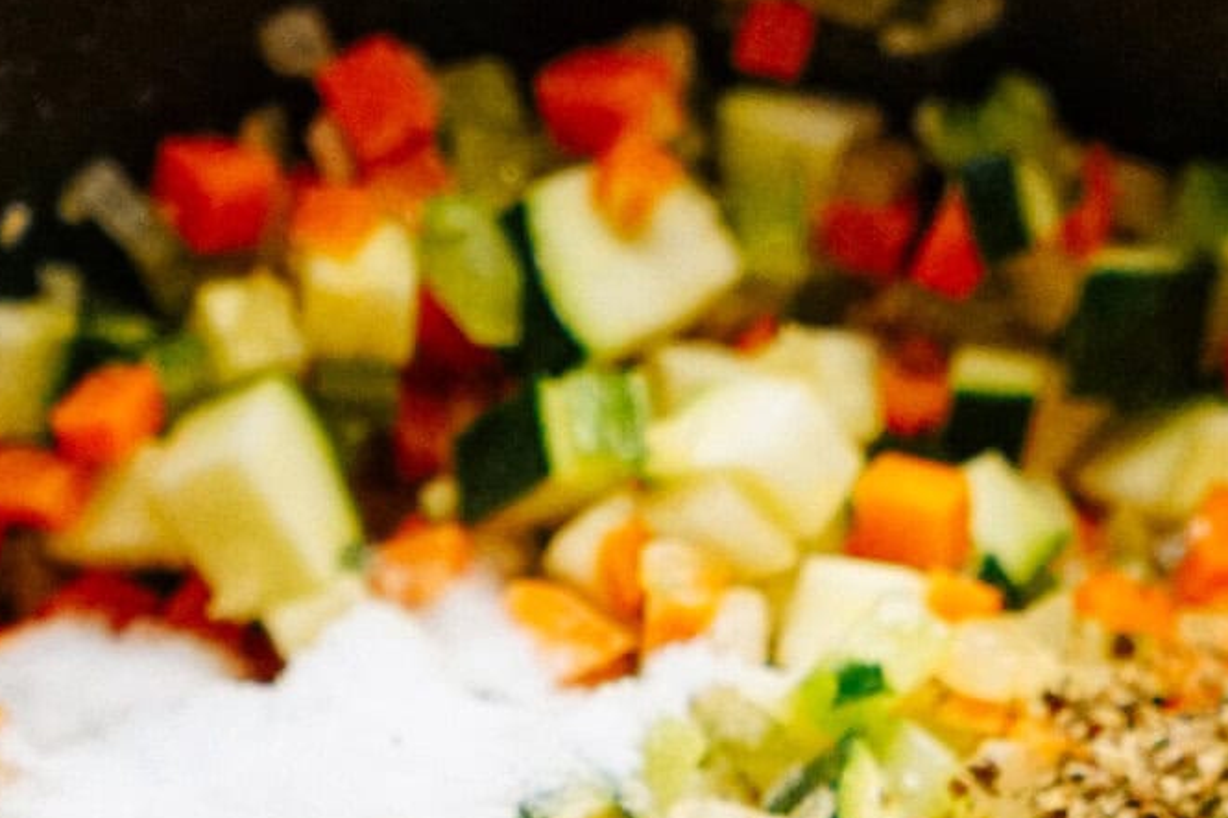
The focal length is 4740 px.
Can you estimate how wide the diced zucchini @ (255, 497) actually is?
Best guess: 1.8 cm.
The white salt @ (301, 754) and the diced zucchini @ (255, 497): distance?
It's about 3.0 cm.
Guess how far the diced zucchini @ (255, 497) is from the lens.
Somewhere near 46.1 cm.
